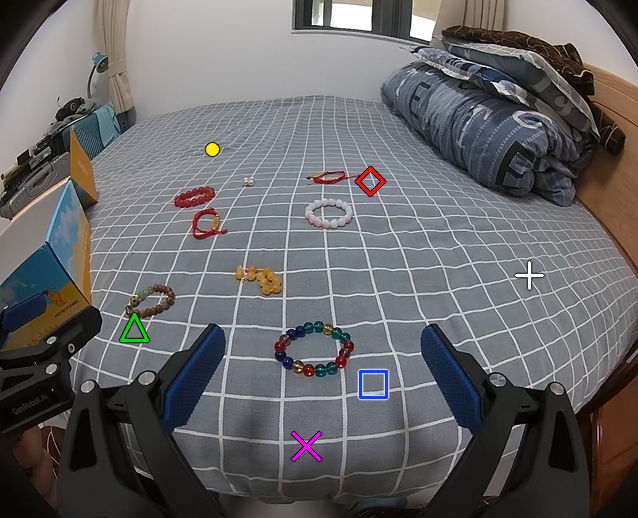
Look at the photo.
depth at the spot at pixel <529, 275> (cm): 27
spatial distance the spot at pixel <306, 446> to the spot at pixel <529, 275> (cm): 36
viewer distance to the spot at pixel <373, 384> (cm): 18
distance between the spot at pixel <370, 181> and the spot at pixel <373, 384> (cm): 39
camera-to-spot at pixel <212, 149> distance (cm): 63
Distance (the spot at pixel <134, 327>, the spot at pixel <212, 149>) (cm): 61
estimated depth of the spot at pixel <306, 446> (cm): 14
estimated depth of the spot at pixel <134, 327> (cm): 20
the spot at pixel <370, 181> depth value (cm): 47
